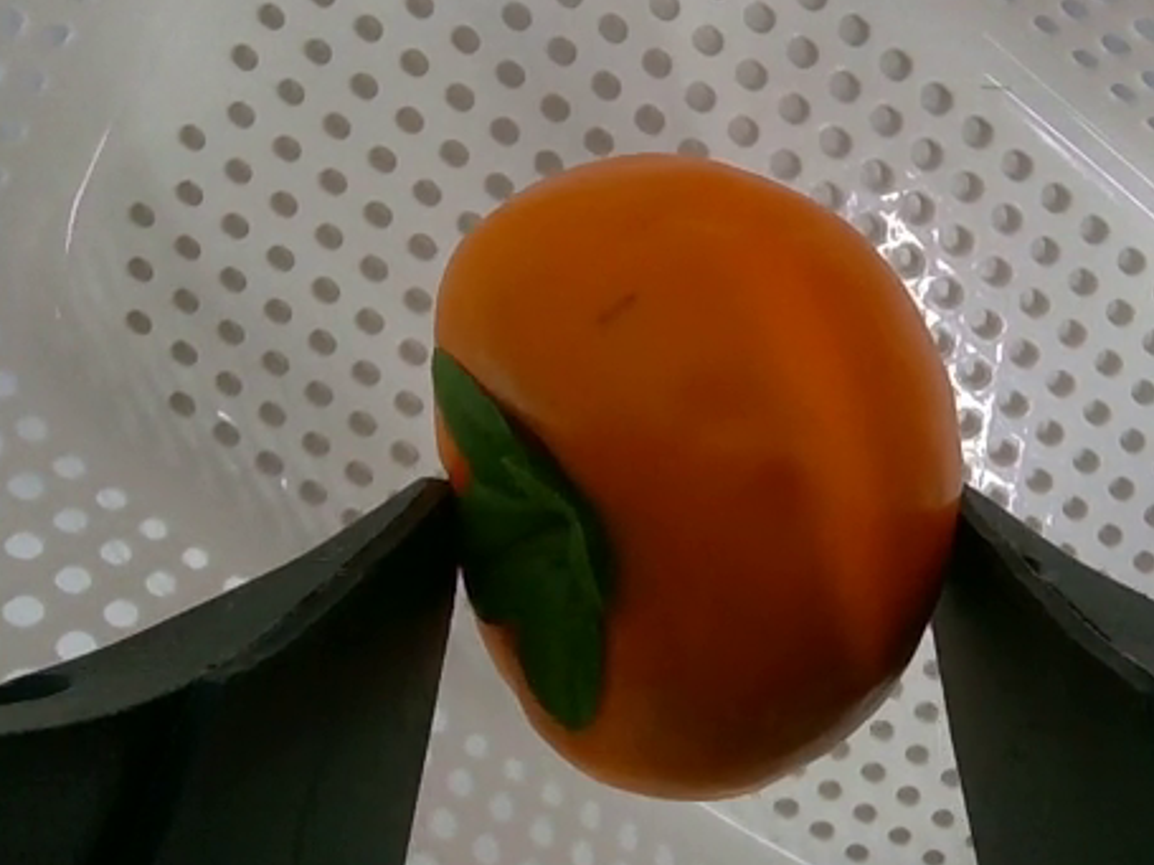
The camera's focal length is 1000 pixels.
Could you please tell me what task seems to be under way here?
Picking up or placing a fruit

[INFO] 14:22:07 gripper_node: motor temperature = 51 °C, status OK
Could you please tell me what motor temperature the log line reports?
The log line reports a motor temperature of 51 °C.

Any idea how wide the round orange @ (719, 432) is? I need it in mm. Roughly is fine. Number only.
67

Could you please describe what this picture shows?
Two dark gripper fingers hold a smooth orange, persimmon-like fruit with a green leafy top over a white plastic container full of round holes.

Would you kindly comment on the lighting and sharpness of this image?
The image is a little soft and the lighting is uneven, with bright glare on part of the shiny white surface and dark shadows low in the frame.

